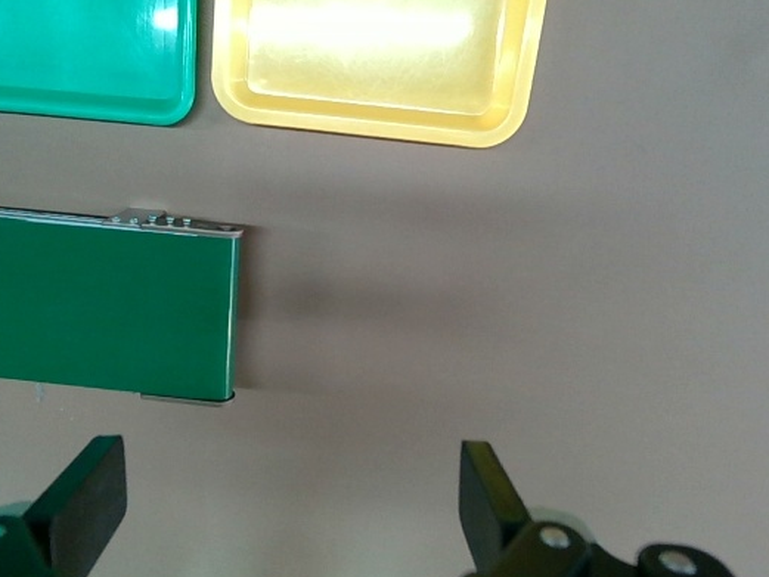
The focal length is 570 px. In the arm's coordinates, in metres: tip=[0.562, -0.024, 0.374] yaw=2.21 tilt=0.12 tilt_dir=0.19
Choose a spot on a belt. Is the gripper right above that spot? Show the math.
Belt: pixel (45, 295)
Where the gripper would land: (340, 221)
Error right in the image ~ -0.253 m
Error up in the image ~ -0.051 m
Image right, in the arm's axes = (cos(yaw), sin(yaw)) = (cos(2.21), sin(2.21)) = (-0.597, 0.803)
Image up, in the arm's axes = (-sin(yaw), cos(yaw)) = (-0.803, -0.597)
Move = error right * image right + error up * image up = -0.253 * (-0.597, 0.803) + (-0.051) * (-0.803, -0.597) = (0.192, -0.173) m
Target = tip + move = (0.562, -0.024) + (0.192, -0.173) = (0.754, -0.197) m
Distance to move = sqrt(0.192**2 + (-0.173)**2) = 0.258 m
Lined up (within 0.02 m)? 0.258 >= 0.02, so no
